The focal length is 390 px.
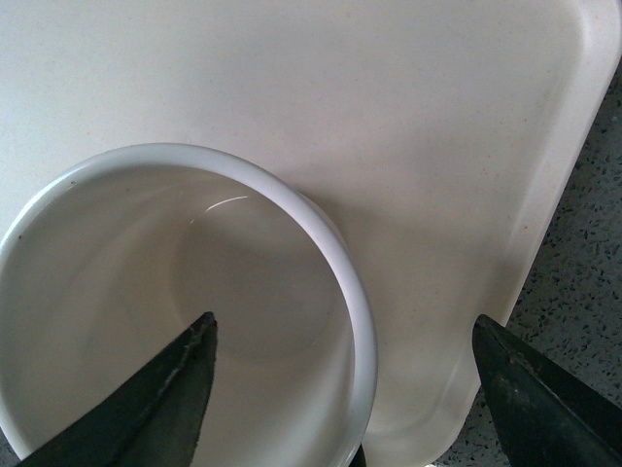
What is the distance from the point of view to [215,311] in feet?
0.56

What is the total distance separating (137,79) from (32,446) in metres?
0.14

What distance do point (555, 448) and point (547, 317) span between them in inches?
4.25

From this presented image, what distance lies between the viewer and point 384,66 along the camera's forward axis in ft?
0.52

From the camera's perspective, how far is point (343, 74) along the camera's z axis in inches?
6.36

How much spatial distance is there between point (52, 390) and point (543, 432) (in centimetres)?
11.8

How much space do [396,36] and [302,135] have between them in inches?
2.19

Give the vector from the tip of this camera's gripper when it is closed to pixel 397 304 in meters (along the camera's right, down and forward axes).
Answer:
(0.029, 0.006, 0.066)

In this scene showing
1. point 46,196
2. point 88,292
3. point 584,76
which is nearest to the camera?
point 46,196

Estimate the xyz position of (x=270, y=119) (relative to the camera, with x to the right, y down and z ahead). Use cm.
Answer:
(-1.7, -5.1, 16.5)

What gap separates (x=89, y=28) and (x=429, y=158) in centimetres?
15.9

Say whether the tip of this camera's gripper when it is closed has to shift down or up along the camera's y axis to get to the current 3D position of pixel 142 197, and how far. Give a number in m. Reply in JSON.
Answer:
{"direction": "up", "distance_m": 0.035}

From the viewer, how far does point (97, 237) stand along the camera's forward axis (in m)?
0.12

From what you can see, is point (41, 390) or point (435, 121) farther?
point (435, 121)

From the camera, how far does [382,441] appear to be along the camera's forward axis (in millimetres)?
170

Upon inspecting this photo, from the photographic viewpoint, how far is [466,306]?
164 mm

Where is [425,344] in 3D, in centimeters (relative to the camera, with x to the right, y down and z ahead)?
(4.9, 4.6, 16.6)

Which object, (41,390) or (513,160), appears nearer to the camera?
(41,390)

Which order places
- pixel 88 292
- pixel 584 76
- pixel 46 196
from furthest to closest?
pixel 584 76 > pixel 88 292 > pixel 46 196

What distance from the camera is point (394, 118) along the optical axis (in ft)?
0.53

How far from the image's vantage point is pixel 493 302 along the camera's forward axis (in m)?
0.16

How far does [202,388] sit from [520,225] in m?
0.14

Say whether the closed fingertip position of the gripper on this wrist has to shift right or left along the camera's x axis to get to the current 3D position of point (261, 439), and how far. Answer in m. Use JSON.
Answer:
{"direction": "left", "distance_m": 0.024}

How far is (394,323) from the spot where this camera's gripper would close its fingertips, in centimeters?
7.3

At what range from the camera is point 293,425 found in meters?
0.12

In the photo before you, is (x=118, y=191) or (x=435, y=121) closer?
(x=118, y=191)

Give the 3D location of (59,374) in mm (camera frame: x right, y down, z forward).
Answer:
(-70, 38, 106)
